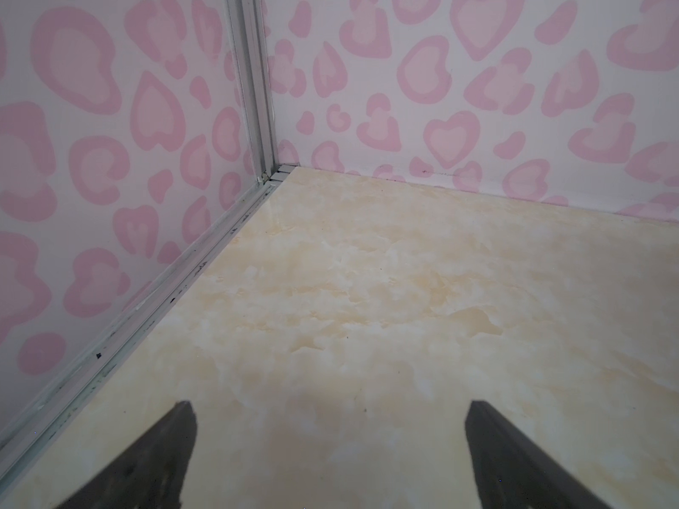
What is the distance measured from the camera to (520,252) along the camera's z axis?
0.320 meters

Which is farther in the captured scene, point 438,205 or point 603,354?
point 438,205

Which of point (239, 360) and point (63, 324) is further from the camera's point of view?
point (63, 324)

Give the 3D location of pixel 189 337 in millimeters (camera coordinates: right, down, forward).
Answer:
(-126, 65, 235)

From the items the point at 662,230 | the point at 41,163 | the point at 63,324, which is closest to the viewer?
the point at 41,163

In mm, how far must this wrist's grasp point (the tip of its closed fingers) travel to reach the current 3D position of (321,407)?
115

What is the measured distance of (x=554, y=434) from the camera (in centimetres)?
19.0

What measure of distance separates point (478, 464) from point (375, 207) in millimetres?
313

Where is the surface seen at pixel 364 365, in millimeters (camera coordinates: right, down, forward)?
(19, 80, 221)

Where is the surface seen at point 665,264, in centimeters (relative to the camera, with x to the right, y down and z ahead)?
(33.8, 1.0, 30.9)

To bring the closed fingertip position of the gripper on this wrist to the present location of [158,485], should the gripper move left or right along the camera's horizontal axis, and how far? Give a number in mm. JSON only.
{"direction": "left", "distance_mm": 44}

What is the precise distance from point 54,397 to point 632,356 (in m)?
0.466

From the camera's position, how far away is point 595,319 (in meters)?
0.256

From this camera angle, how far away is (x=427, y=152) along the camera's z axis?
433 millimetres

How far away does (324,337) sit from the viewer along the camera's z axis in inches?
9.36

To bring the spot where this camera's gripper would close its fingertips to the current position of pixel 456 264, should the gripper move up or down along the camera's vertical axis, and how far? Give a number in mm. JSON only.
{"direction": "up", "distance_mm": 41}

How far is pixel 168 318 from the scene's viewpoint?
248 millimetres

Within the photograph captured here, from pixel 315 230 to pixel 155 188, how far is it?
7.37 inches

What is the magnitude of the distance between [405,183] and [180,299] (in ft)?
1.076

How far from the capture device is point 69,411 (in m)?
0.206

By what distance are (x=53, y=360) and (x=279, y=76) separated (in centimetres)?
42.3

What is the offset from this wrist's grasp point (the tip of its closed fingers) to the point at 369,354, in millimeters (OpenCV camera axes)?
(27, 24, 134)

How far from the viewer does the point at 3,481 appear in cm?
17.4

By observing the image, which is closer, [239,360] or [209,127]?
[239,360]

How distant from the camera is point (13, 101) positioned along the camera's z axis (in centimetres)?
19.5

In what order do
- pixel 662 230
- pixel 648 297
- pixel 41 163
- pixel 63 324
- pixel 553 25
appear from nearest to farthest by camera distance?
pixel 41 163 < pixel 63 324 < pixel 648 297 < pixel 553 25 < pixel 662 230

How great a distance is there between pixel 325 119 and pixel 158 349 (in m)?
0.372
